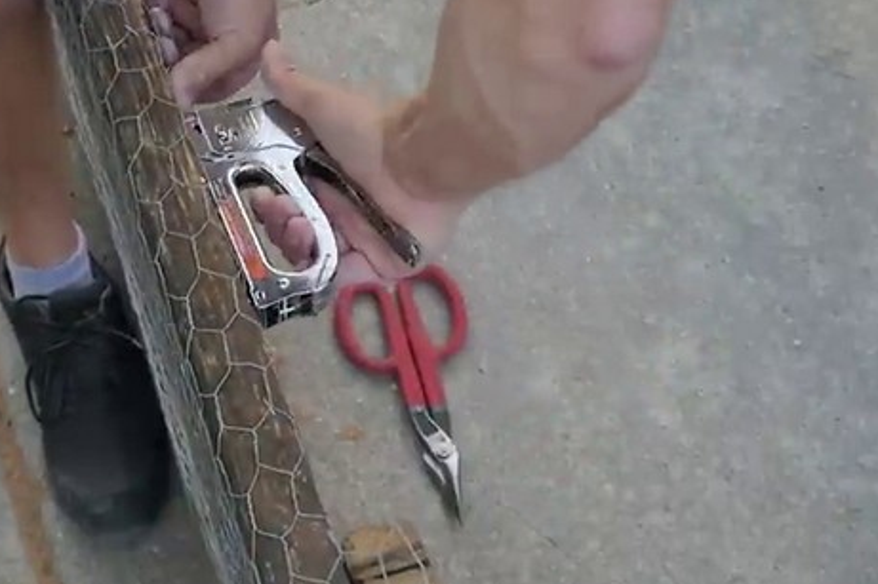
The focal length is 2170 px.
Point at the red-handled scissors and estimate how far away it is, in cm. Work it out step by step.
Position in the image: (414, 364)
Edge pixels: (385, 286), (461, 520)
Apparent span = sqrt((461 - 385)^2 + (520 - 286)^2) = 246 px
Physical span: about 20.4 cm
Depth = focal length * physical span / apparent span = 2170 * 20.4 / 246 = 180.0 cm
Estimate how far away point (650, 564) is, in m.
1.754
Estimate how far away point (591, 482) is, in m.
1.787
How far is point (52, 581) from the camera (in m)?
1.738
